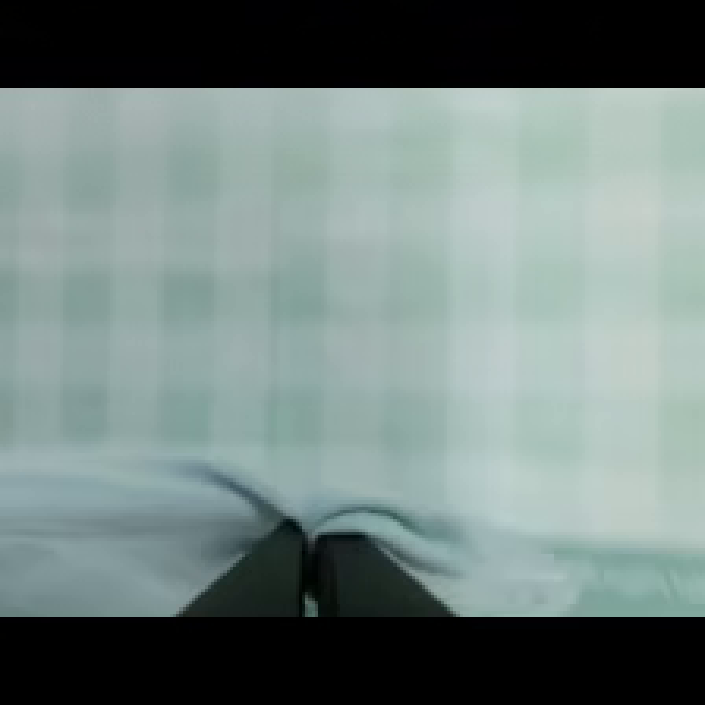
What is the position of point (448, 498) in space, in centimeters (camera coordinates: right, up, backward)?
(8.9, -6.7, -45.1)

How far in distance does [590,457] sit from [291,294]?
214 mm

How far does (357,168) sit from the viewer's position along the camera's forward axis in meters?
0.474

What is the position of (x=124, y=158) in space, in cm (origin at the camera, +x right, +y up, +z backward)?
(-13.1, 16.7, -51.9)

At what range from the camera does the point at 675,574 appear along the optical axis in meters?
0.415

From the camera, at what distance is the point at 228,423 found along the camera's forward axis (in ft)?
1.615

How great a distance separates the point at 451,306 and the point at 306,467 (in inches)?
5.50

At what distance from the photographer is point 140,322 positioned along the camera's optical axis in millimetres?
513

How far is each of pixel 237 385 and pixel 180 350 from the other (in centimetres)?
4.9

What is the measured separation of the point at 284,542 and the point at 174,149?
0.407 m

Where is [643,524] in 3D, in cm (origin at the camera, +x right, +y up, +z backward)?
(19.5, -7.7, -41.9)

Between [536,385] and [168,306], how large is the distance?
25.3 centimetres

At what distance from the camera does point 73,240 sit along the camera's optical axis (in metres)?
0.525

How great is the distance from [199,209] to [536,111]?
228 millimetres

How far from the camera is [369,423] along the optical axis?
466mm

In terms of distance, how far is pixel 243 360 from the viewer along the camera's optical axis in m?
0.491

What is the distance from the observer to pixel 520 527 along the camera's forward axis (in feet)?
1.440

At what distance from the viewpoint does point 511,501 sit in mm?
441
